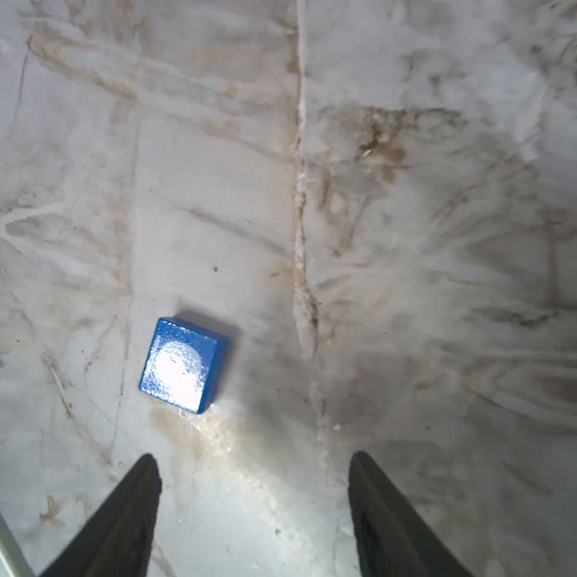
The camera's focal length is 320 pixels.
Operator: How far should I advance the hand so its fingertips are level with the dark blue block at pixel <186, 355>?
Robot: Approx. 46mm.
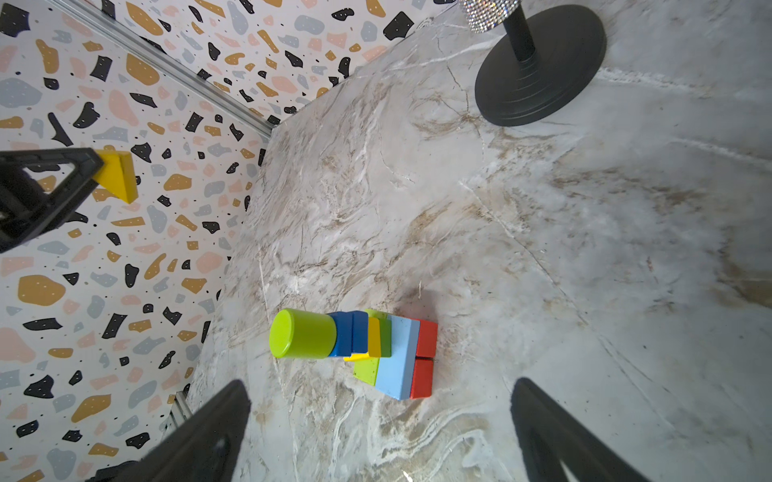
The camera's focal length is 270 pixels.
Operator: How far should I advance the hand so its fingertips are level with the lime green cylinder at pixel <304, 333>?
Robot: Approx. 72mm.
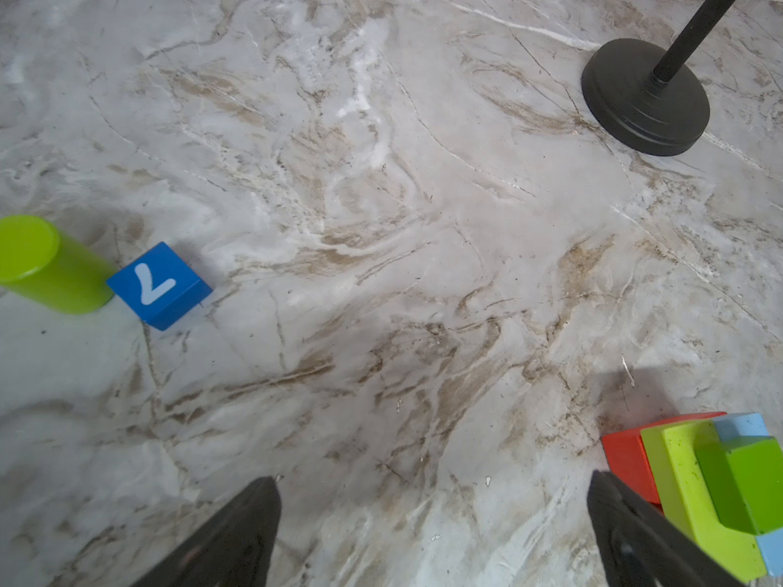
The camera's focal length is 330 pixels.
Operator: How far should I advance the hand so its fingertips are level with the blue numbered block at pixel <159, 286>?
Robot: Approx. 90mm.
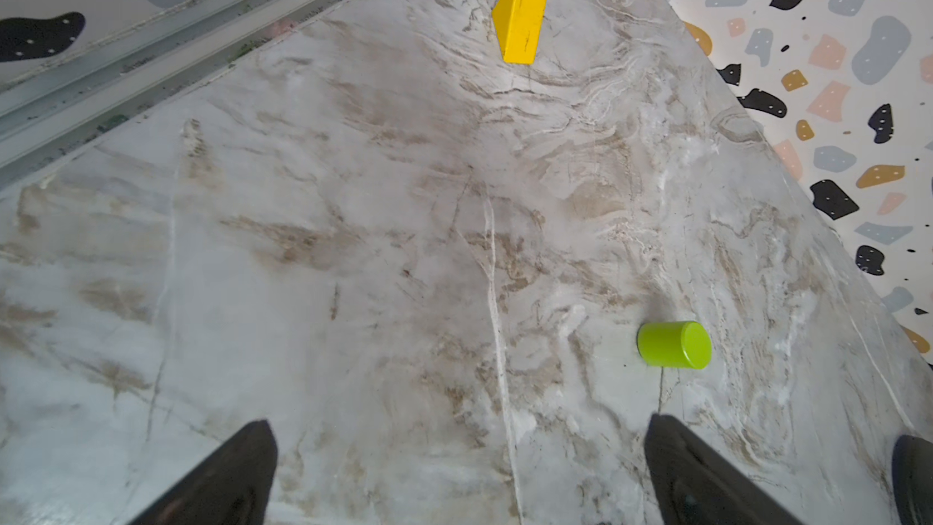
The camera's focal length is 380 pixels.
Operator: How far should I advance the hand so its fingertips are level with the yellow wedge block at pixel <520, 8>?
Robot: Approx. 252mm.
